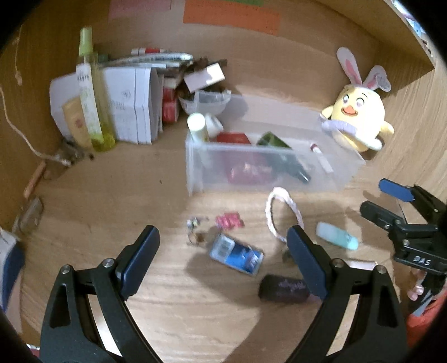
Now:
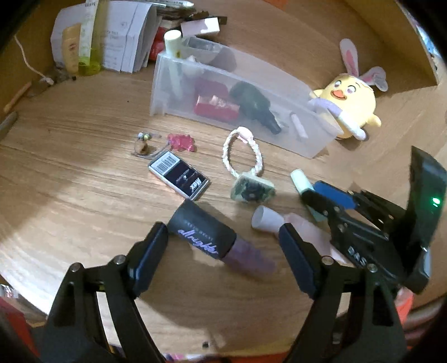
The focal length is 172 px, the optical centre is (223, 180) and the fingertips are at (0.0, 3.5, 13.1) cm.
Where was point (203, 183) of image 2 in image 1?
[259, 257]
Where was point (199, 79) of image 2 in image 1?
[229, 155]
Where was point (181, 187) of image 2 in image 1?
[243, 267]
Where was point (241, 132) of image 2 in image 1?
[278, 193]
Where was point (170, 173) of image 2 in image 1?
[230, 257]
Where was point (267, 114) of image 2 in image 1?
[296, 166]
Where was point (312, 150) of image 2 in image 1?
[341, 184]
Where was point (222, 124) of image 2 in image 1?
[257, 187]
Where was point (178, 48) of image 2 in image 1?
[203, 132]
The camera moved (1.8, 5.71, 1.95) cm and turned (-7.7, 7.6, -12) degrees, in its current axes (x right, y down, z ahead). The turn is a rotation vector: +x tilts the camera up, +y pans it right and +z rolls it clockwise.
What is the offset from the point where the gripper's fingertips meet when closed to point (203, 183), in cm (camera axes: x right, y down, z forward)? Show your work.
In image 1: (259, 257)
Lens distortion: too large to triangulate
Estimated depth ≈ 15.0 cm
Right of the camera = (x - centre x) · depth / focal length = (203 - 223) · 15.0 / 172 = -1.7 cm
Down from the camera = (y - centre y) · depth / focal length = (183 - 180) · 15.0 / 172 = 0.3 cm
Offset = (right, down, depth) - fingertips = (-1.7, 0.3, 15.0) - (0.0, 3.5, 13.1) = (-1.7, -3.2, 1.9) cm
Would closing now pinch that exact spot? no
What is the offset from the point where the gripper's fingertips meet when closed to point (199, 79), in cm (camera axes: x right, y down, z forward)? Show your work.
In image 1: (229, 155)
Lens distortion: too large to triangulate
Estimated depth ≈ 15.1 cm
Right of the camera ≈ -2.5 cm
Down from the camera ≈ -10.2 cm
Offset = (right, down, depth) - fingertips = (-2.5, -10.2, 15.1) - (0.0, 3.5, 13.1) = (-2.5, -13.7, 2.0) cm
Would closing now pinch that exact spot? no
